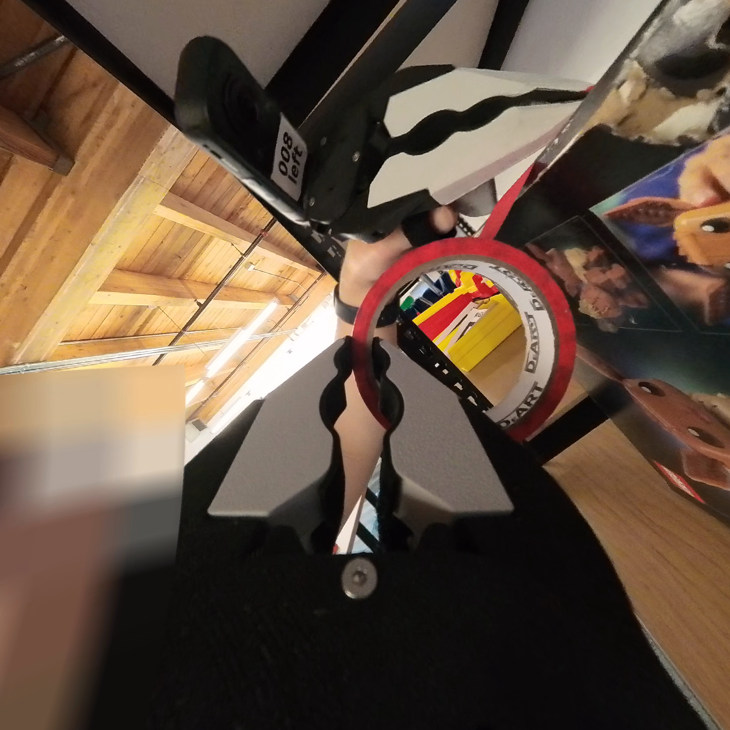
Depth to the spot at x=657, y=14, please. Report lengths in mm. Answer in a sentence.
From where the picture was taken, the spot at x=657, y=14 is about 62 millimetres away.
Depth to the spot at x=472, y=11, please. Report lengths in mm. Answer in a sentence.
From where the picture was taken, the spot at x=472, y=11 is about 560 millimetres away.
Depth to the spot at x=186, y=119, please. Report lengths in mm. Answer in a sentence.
From where the picture was taken, the spot at x=186, y=119 is about 145 millimetres away.
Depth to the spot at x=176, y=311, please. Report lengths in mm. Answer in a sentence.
From where the picture was taken, the spot at x=176, y=311 is about 3759 millimetres away.
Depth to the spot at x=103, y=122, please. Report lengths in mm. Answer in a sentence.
From where the picture was taken, the spot at x=103, y=122 is about 1517 millimetres away.
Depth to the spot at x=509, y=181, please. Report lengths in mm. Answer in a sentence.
From where the picture was taken, the spot at x=509, y=181 is about 1083 millimetres away.
